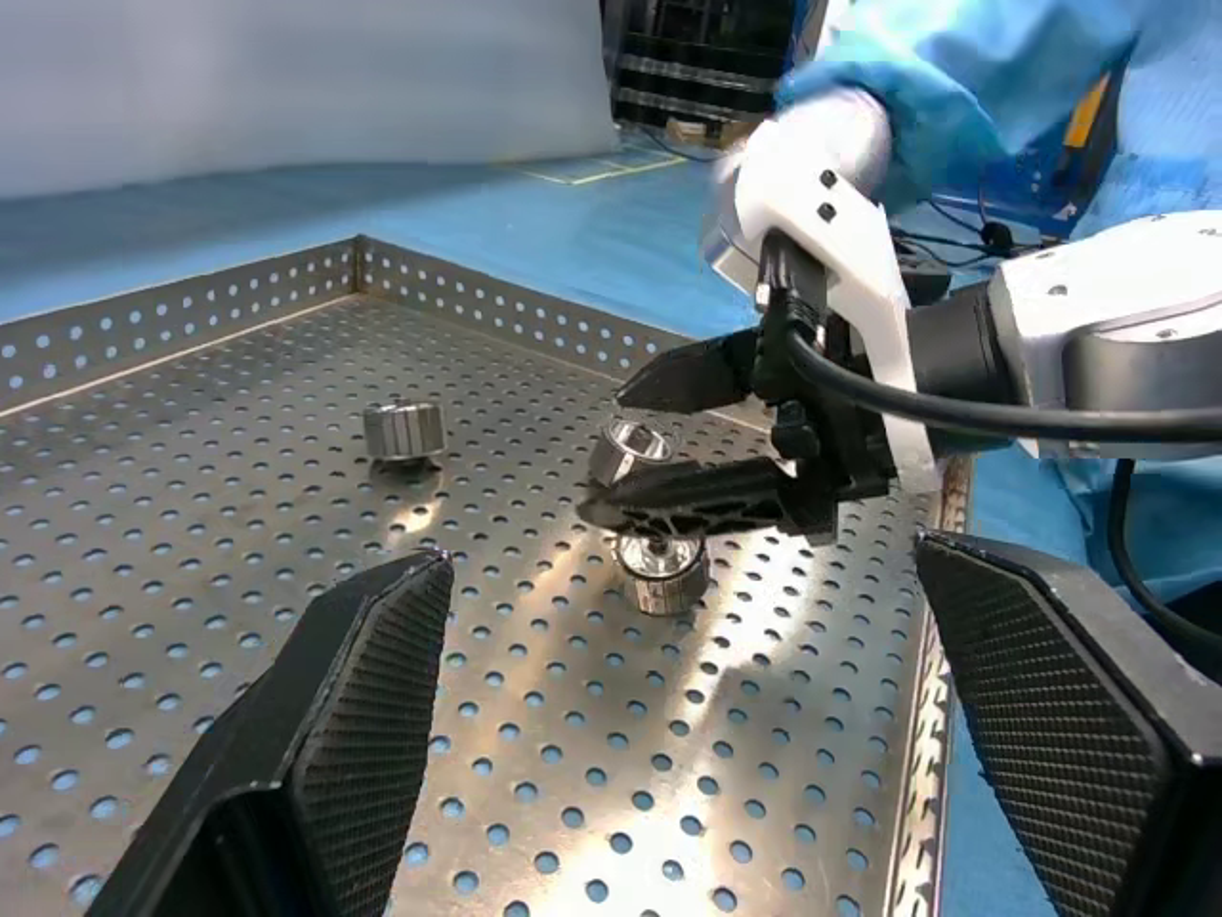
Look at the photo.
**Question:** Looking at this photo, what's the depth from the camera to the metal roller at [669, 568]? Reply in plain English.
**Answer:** The depth at the metal roller at [669, 568] is 271 mm.

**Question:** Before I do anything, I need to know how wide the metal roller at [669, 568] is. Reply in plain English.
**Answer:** In reality, the metal roller at [669, 568] is 30 mm wide.

